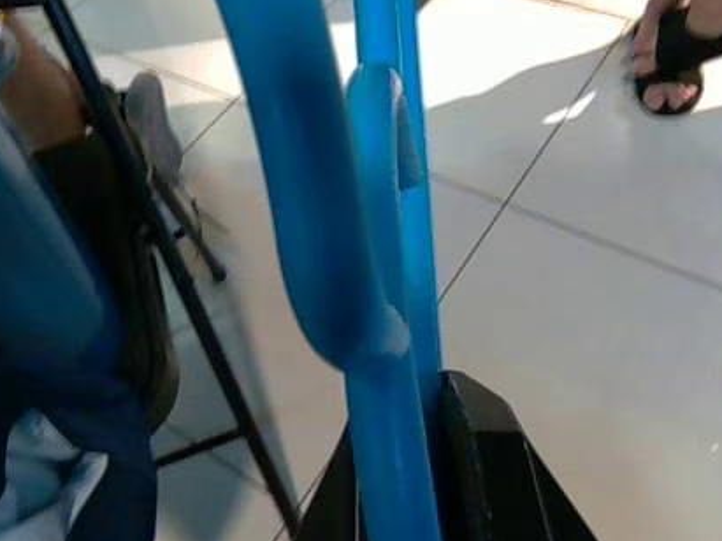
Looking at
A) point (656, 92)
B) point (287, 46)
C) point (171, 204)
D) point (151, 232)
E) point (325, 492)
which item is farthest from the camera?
point (656, 92)

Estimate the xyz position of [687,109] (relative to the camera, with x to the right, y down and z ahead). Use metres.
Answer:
(0.536, -0.263, 1.165)

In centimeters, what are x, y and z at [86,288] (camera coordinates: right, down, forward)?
(-22.0, 1.5, 56.7)

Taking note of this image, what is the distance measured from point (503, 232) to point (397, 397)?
1.03 m

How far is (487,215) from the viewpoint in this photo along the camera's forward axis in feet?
3.58

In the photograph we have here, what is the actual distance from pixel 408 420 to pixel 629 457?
0.87 meters

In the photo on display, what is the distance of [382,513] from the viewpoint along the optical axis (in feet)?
0.21

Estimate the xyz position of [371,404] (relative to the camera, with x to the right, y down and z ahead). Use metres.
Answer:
(0.001, 0.012, 0.062)

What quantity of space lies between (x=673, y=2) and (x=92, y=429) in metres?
1.07

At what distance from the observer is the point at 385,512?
0.06m

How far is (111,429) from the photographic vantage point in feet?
1.52

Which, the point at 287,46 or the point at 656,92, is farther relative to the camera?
the point at 656,92

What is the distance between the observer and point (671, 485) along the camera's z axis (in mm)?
824

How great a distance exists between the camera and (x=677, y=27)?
110.2 centimetres

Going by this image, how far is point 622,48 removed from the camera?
1.28 meters

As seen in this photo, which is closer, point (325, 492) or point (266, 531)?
point (325, 492)

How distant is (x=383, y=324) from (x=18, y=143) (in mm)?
498

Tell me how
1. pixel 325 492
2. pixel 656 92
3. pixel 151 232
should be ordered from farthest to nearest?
pixel 656 92
pixel 151 232
pixel 325 492

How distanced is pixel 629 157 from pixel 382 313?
1.17m

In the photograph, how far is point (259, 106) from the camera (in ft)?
0.19

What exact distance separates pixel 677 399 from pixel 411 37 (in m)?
0.89

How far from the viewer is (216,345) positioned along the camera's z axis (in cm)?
81.3
